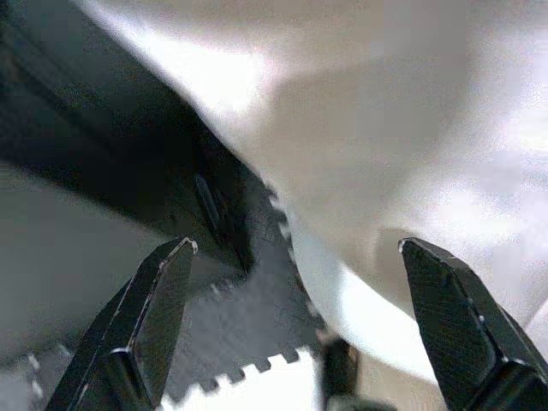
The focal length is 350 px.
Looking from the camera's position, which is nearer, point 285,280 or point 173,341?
point 173,341

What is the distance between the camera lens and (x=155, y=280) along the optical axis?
0.266 feet

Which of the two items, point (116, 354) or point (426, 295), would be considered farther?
point (426, 295)

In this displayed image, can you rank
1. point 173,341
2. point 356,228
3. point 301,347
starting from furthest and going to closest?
point 301,347 > point 356,228 > point 173,341

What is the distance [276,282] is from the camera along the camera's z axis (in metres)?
0.605

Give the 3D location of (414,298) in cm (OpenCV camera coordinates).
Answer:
(4.2, 2.8, 10.5)

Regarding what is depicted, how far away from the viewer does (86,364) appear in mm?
65

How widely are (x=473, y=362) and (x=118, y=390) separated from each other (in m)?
0.072

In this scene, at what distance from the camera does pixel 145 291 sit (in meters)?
0.078

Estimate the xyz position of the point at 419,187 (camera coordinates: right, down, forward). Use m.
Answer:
(0.045, -0.005, 0.109)

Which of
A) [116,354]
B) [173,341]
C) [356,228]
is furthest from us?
[356,228]

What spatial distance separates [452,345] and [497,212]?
4.6 centimetres

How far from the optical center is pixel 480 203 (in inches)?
4.19

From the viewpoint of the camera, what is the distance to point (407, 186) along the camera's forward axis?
0.109 metres

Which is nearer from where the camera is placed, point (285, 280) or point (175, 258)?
point (175, 258)

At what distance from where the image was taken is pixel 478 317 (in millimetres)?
73

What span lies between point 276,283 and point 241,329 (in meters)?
0.096

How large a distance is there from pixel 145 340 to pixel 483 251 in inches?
3.74

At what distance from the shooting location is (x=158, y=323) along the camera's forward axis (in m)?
0.077

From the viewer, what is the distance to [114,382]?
0.217 ft

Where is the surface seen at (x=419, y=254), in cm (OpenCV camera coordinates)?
(3.7, 1.3, 9.1)

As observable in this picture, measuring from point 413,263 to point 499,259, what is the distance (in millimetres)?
29

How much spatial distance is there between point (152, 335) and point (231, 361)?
57.5cm
